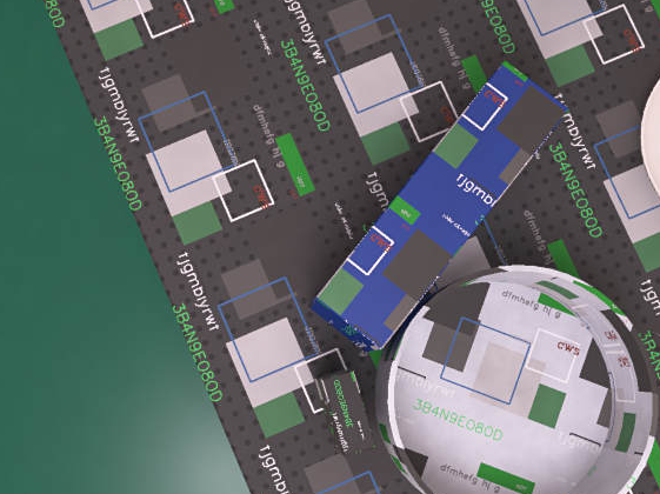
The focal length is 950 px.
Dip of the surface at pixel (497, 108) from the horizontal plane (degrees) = 0
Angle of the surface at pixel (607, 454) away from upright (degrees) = 1
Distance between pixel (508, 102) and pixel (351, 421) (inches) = 9.9
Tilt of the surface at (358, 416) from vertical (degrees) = 90
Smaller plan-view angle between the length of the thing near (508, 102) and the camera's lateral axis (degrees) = 52
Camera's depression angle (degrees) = 81
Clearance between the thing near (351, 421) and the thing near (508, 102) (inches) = 0.9
